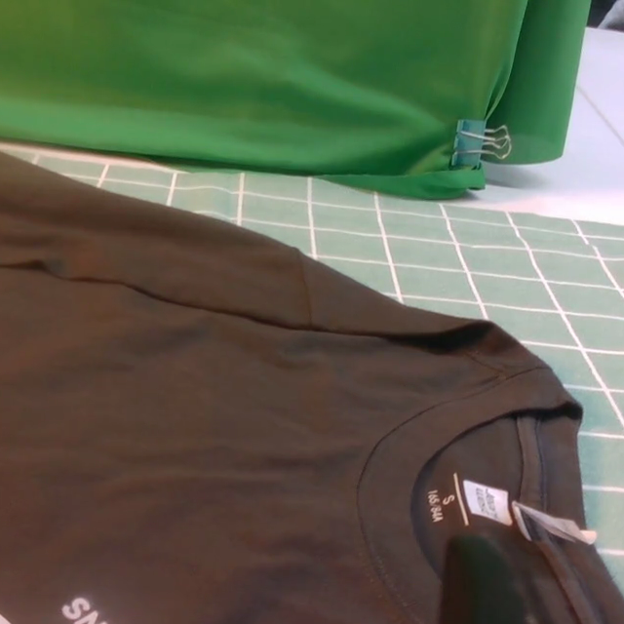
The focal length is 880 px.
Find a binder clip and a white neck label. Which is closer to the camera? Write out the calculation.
Binder clip: pixel (481, 143), depth ~ 63.3 cm
White neck label: pixel (485, 502), depth ~ 37.0 cm
Comparison: 37.0 < 63.3
Answer: white neck label
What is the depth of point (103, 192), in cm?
55.7
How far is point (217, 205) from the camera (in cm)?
59.4
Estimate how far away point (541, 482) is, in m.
0.387
